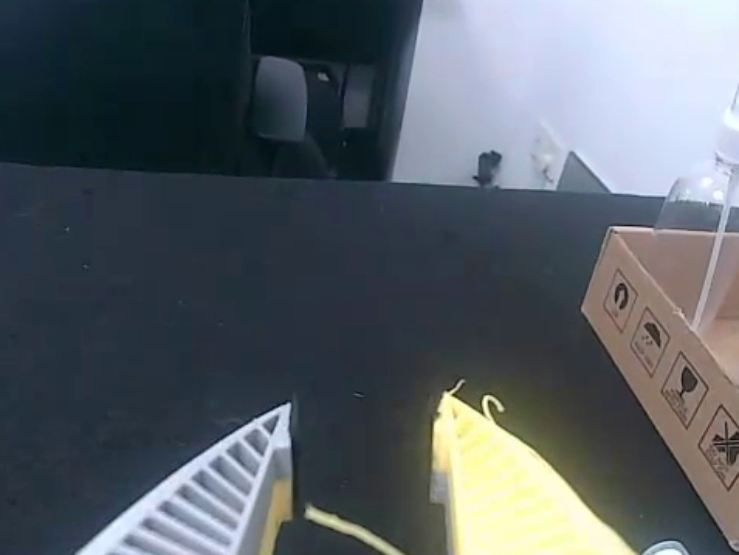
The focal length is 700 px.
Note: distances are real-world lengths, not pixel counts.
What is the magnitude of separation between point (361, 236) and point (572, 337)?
130mm

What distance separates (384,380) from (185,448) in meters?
0.090

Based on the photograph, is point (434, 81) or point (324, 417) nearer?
point (324, 417)

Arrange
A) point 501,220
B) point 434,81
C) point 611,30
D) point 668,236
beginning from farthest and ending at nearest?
point 434,81 > point 611,30 > point 501,220 > point 668,236

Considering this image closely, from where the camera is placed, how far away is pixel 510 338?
1.133 feet

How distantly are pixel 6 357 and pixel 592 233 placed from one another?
1.101 ft

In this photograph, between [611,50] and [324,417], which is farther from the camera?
[611,50]

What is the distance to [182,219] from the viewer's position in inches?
15.60

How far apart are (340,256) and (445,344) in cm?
8.5

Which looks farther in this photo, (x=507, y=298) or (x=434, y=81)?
(x=434, y=81)

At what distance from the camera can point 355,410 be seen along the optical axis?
0.292 m

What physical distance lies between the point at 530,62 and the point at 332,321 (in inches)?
56.51

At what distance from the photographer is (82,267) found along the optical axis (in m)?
0.349

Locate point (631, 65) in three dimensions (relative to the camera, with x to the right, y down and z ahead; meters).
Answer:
(0.465, -0.375, 1.261)

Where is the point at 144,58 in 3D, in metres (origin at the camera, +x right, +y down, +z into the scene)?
(-0.187, -0.182, 0.594)

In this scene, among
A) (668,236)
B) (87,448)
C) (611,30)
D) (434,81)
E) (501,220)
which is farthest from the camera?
(434,81)

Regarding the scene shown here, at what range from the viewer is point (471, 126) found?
182.7cm

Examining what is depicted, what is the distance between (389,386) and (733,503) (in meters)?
0.139

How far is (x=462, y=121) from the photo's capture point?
1.828 metres

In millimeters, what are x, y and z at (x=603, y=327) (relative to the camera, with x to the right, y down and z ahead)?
(117, 25, 352)

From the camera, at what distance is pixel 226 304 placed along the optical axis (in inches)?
13.34

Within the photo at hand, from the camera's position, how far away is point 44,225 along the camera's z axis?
375 mm

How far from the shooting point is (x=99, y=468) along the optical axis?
0.828 feet
